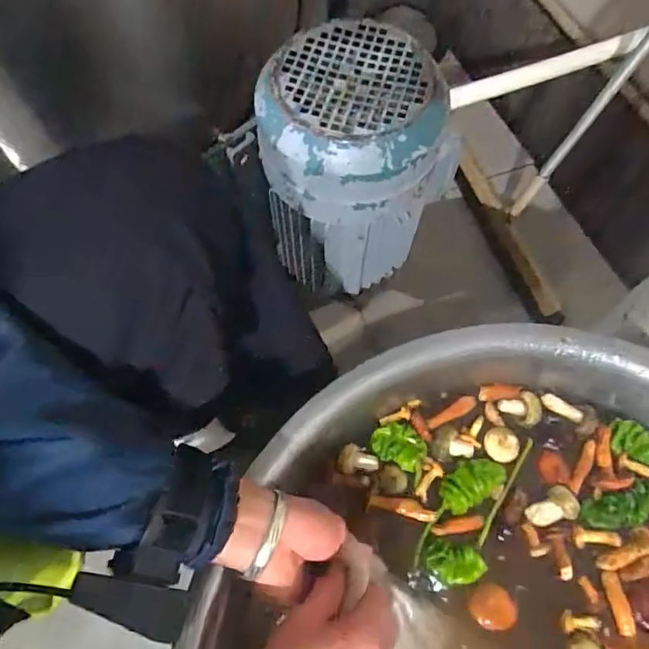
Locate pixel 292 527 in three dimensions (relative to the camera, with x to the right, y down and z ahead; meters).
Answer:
(-0.022, 0.141, 0.357)

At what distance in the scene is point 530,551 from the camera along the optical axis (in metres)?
0.440

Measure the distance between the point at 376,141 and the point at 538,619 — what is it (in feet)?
1.333

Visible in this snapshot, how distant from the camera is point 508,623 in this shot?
414mm

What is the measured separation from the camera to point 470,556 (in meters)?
0.427

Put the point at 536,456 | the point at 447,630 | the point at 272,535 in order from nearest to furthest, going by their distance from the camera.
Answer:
the point at 272,535 → the point at 447,630 → the point at 536,456

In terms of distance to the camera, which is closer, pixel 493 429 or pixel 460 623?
pixel 460 623

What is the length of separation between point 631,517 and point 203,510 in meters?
0.373

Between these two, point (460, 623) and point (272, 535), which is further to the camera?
point (460, 623)

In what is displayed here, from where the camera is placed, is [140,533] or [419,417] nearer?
[140,533]

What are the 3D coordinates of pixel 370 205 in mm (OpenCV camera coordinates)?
(40, -103, 443)

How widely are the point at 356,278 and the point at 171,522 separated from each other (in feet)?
1.155

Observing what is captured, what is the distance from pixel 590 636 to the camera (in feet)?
1.359

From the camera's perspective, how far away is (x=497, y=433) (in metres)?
0.475

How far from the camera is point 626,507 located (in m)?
0.451

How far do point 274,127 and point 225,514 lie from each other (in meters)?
0.295

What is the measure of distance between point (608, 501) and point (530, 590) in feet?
0.348

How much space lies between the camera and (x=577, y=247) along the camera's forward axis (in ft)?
2.987

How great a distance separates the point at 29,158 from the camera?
49.0 cm

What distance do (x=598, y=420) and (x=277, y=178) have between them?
376 mm

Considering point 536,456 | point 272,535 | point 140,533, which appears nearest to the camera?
point 140,533

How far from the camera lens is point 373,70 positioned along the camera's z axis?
1.425 feet

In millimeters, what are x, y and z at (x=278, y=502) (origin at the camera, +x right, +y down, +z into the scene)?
(-32, 125, 359)
